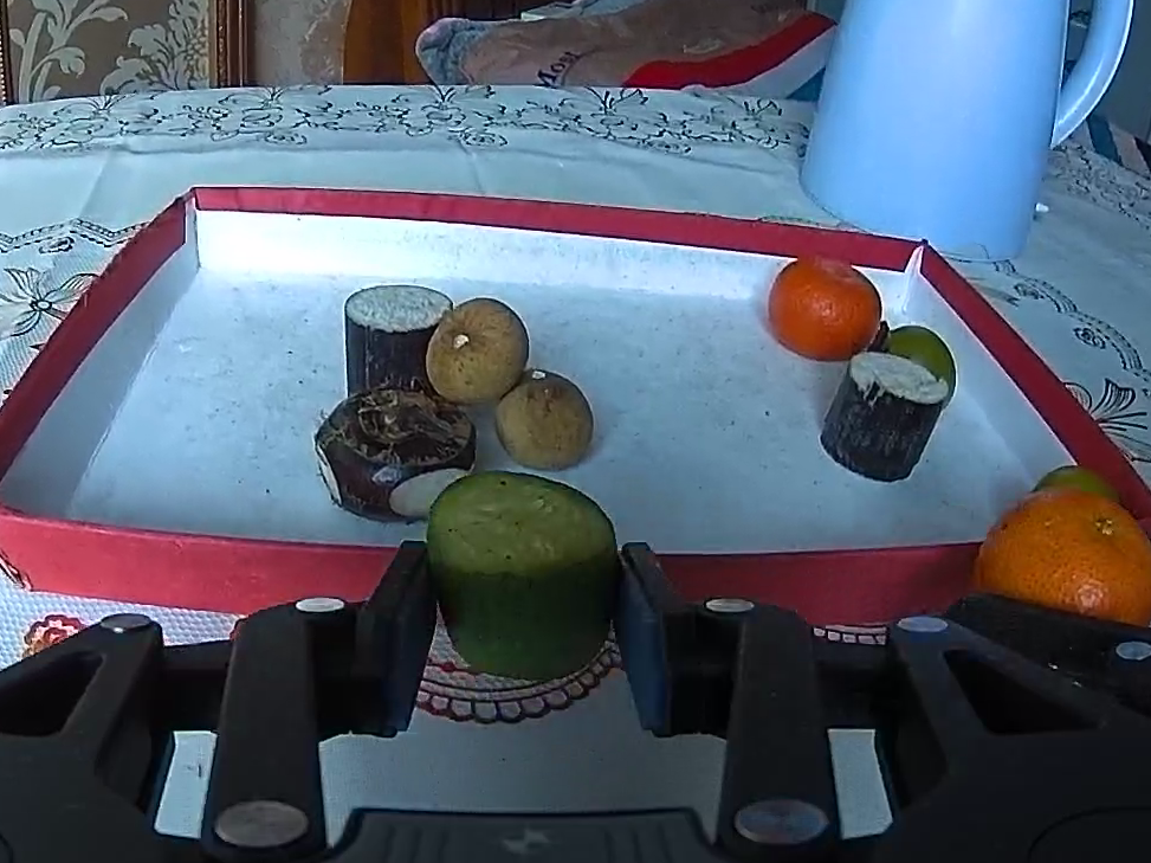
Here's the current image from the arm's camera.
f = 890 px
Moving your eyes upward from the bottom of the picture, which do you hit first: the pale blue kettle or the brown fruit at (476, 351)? The brown fruit.
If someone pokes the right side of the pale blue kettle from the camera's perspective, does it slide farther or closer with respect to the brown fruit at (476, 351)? Closer.
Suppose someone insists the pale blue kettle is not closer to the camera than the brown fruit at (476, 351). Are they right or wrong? Right.
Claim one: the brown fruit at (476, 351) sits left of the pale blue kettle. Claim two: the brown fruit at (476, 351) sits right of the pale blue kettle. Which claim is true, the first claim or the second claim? The first claim.
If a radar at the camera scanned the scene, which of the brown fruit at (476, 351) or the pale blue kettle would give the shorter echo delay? The brown fruit.
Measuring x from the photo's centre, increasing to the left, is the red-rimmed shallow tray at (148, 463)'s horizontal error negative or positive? Positive.
